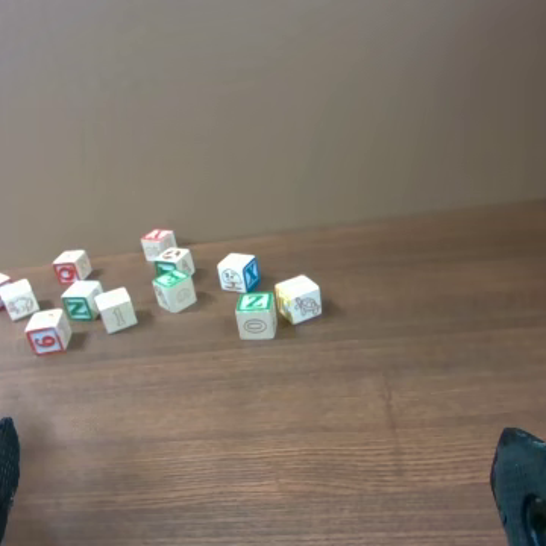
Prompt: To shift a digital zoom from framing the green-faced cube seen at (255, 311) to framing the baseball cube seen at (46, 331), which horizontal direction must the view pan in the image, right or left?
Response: left

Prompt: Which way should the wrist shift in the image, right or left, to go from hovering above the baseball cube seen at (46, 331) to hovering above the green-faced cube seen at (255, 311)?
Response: right

